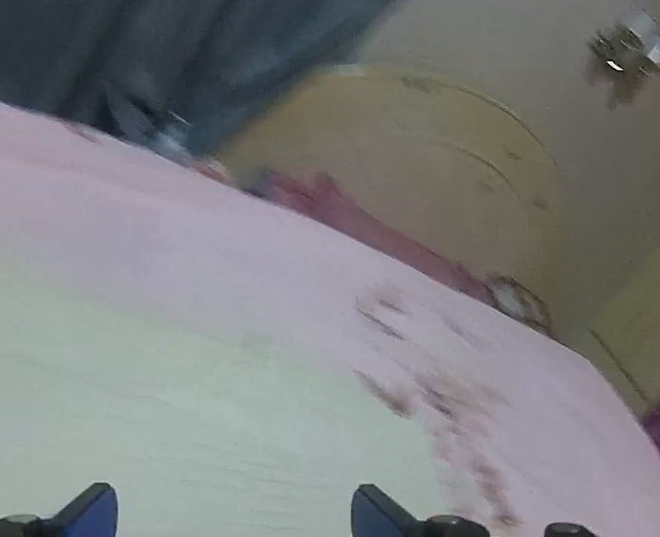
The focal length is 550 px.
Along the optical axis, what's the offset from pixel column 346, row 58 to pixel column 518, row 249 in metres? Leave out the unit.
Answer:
0.62
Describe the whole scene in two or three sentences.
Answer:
A tilted, slightly blurry view looks across a bed with a floral-patterned cover towards a rounded headboard. Dark fabric hangs at the upper left, and a light fitting or similar shiny object is on the surface at the upper right. The tips of a gripper show along the bottom edge.
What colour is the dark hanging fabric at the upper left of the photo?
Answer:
It is a dark greyish blue.
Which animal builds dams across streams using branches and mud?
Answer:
The beaver builds dams from branches and mud.
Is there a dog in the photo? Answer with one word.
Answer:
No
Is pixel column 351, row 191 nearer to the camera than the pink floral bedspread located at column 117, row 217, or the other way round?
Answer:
pink floral bedspread located at column 117, row 217
